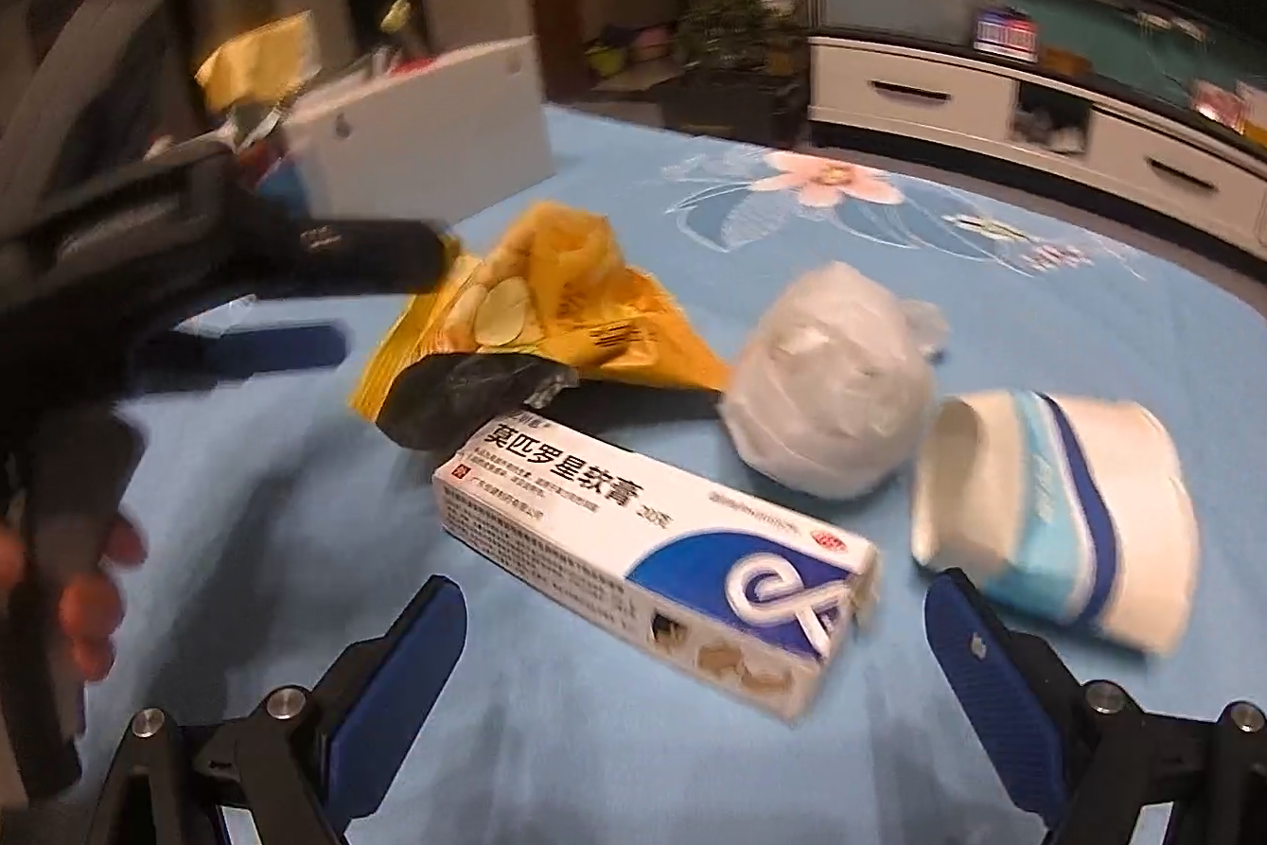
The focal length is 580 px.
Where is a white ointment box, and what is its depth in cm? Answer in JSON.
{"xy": [652, 548], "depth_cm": 15.2}
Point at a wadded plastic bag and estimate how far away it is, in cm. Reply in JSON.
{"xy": [831, 378], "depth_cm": 15.6}
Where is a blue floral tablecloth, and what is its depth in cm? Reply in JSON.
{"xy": [1134, 389], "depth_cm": 21.4}
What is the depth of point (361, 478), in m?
0.205
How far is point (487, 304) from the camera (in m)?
0.178
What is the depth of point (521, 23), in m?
2.115
